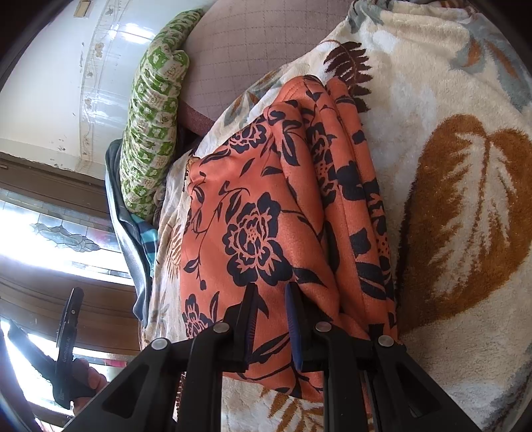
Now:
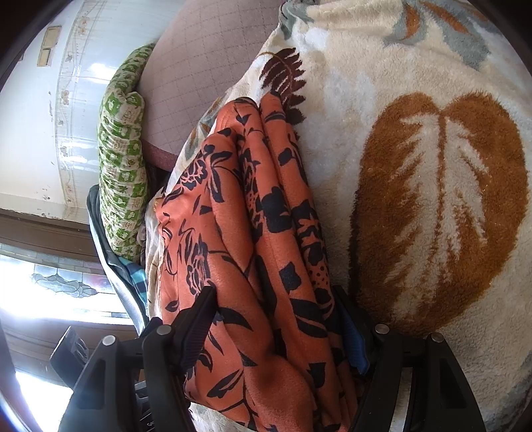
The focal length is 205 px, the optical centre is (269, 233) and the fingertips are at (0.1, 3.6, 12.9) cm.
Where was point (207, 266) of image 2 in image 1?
[275, 225]
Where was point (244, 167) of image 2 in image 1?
[314, 139]
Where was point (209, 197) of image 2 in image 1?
[280, 160]
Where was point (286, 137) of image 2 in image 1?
[358, 121]
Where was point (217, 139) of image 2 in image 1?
[285, 108]
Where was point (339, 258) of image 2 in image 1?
[391, 237]
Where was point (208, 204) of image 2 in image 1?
[276, 166]
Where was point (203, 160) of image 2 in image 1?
[267, 124]
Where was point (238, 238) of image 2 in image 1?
[312, 202]
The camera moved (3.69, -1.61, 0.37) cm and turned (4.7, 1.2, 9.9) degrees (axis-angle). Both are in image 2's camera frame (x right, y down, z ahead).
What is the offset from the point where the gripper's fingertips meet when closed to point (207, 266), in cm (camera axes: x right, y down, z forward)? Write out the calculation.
Match in image 1: (275, 225)
Lens distortion: small
Corrected for the turn = (275, 225) rotated by (-4.7, -1.2, -9.9) degrees = (271, 241)
Parallax in x = 271 - 207 = 64 px
Pixels from centre = 271 - 269 = 2 px
Depth = (focal length × move right - pixels from centre × move ahead) / parallax = (205 × 3.69 - 2 × 0.37) / 64 = (756.45 - 0.74) / 64 = 755.71 / 64 = 11.8 cm
Right of the camera ≈ -3.8 cm
Down from the camera ≈ 2.0 cm
From the fingertips = (right, down, depth) - fingertips = (-3.8, 2.0, 11.8) - (0.1, 3.6, 12.9) = (-3.9, -1.6, -1.1) cm
Between the fingers? no
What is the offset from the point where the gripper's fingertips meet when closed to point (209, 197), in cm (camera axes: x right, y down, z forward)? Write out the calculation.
Match in image 1: (280, 160)
Lens distortion: small
Corrected for the turn = (280, 160) rotated by (-4.7, -1.2, -9.9) degrees = (265, 178)
Parallax in x = 265 - 209 = 56 px
Pixels from centre = 265 - 269 = -4 px
Depth = (focal length × move right - pixels from centre × move ahead) / parallax = (205 × 3.69 - (-4) × 0.37) / 56 = (756.45 - (-1.48)) / 56 = 757.93 / 56 = 13.5 cm
Right of the camera ≈ -4.1 cm
Down from the camera ≈ -2.5 cm
From the fingertips = (right, down, depth) - fingertips = (-4.1, -2.5, 13.5) - (0.1, 3.6, 12.9) = (-4.2, -6.1, 0.6) cm
Between the fingers? no
